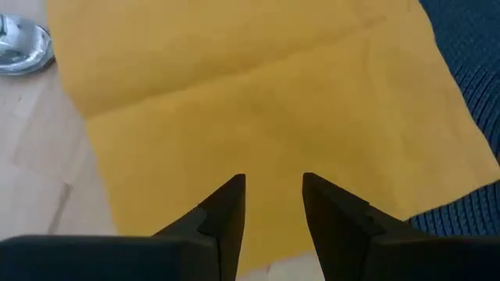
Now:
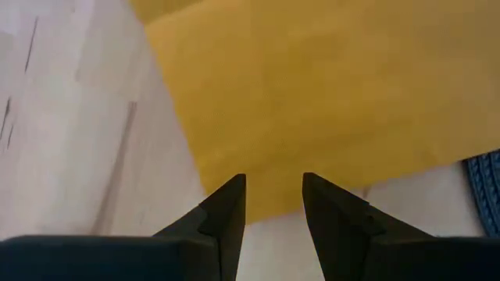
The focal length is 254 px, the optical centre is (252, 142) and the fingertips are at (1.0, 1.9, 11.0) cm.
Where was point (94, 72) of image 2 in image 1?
[32, 156]
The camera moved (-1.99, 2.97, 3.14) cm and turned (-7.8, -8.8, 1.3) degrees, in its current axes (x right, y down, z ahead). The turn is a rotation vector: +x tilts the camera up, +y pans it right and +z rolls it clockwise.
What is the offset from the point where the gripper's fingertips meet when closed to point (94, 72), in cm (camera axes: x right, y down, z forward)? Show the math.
Same point in image 1: (32, 156)
Lens distortion: small
Without the rotation = (32, 156) rotated by (7.8, 8.8, -1.3) degrees = (93, 126)
Shift in y = 126 - 72 = 54 px
Pixels from centre = 126 - 142 = -16 px
Depth = (focal length · move down - pixels from centre · move ahead) / shift = (254 · 2.97 - (-16) · 3.14) / 54 = (754.38 - (-50.24)) / 54 = 804.62 / 54 = 14.9 cm
Right of the camera = (x - centre x) · depth / focal length = (94 - 252) · 14.9 / 254 = -9.3 cm
Down from the camera = (y - centre y) · depth / focal length = (72 - 142) · 14.9 / 254 = -4.1 cm
From the fingertips = (right, down, depth) - fingertips = (-9.3, -4.1, 14.9) - (1.0, 1.9, 11.0) = (-10.3, -6.0, 3.9) cm
Would closing now pinch that exact spot? no
